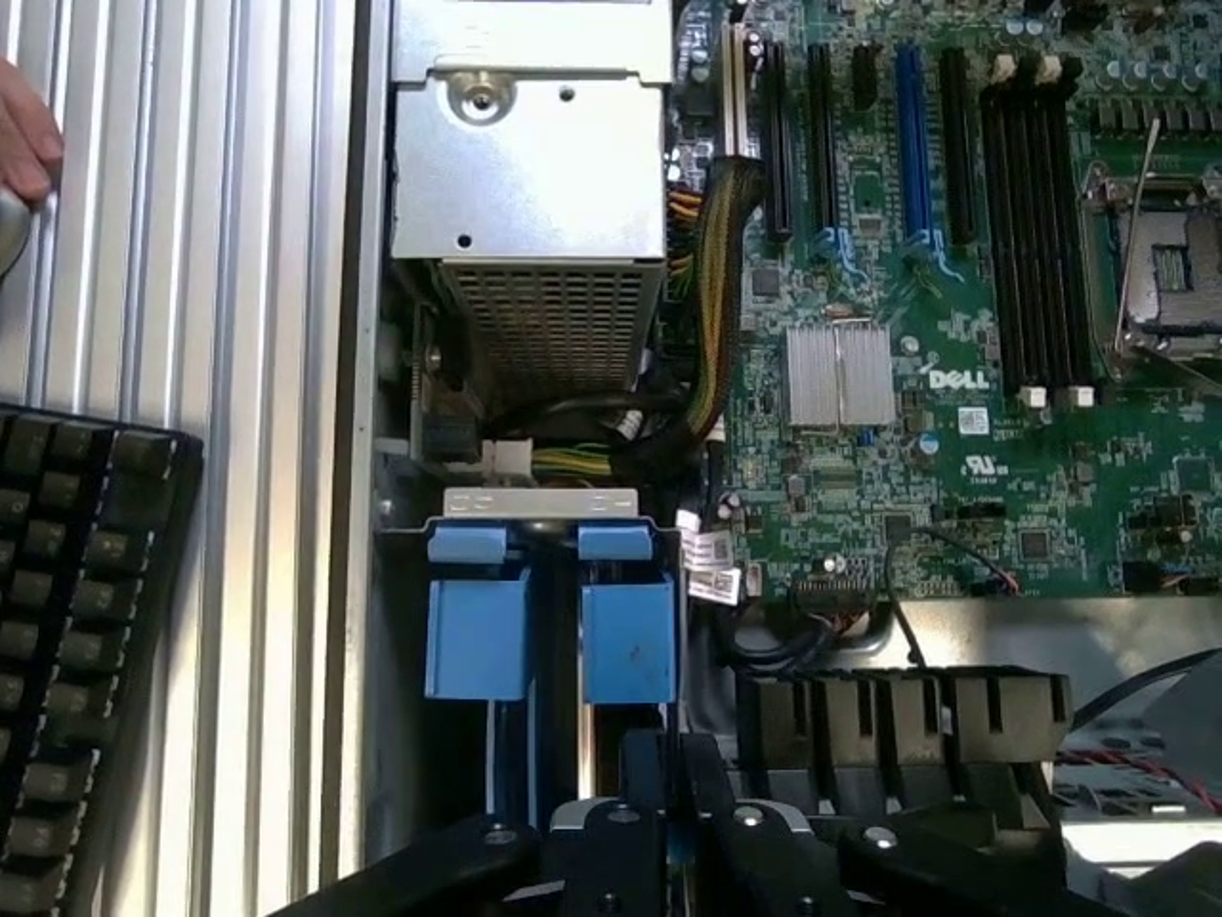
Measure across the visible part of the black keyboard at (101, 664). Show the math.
True span ≈ 17.6 cm
Edges: (101, 423), (101, 868)
Span in pixels = 868 − 423 = 445 px
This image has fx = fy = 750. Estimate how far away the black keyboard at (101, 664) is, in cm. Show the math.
Depth = focal length × true span / span in pixels = 750 × 17.6 / 445 = 29.7 cm
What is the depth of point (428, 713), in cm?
18.2
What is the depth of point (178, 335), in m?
0.34
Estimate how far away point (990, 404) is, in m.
0.32
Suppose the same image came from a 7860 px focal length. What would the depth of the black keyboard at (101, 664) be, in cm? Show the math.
Depth = focal length × true span / span in pixels = 7860 × 17.6 / 445 = 310.9 cm
